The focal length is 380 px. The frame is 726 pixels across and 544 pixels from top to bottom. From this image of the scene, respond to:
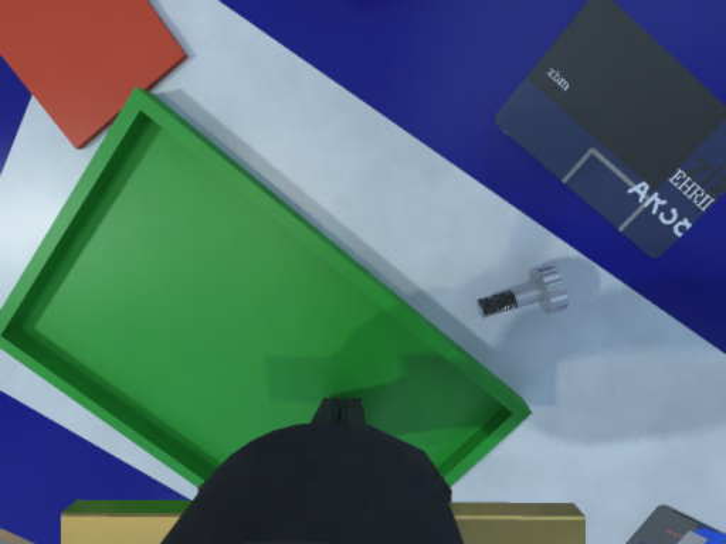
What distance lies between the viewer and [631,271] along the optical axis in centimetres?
15.1

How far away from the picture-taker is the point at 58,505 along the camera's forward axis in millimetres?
194

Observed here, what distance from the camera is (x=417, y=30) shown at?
0.136 meters

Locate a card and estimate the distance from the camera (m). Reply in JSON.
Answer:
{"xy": [623, 126], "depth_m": 0.138}

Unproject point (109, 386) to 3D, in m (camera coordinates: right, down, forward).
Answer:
(-0.116, 0.053, 0.173)

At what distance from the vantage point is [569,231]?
0.487ft

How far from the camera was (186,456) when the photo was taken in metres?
0.175

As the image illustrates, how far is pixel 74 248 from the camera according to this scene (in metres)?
0.158

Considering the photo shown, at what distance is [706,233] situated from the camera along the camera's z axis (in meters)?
0.146

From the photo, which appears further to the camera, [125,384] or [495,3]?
[125,384]

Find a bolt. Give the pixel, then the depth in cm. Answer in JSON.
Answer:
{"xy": [538, 291], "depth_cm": 14.1}

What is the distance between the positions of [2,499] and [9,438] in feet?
0.127

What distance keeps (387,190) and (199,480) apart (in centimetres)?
15.5

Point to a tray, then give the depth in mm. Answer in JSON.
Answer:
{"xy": [229, 313], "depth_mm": 161}

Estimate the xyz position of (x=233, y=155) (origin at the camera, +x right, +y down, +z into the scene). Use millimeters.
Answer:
(-52, -46, 149)

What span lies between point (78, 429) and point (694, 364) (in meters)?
0.281

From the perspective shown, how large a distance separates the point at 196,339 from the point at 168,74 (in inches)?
4.22

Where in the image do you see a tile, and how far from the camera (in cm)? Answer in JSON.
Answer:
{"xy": [85, 57], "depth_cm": 14.1}

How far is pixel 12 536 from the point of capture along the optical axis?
1.025 metres
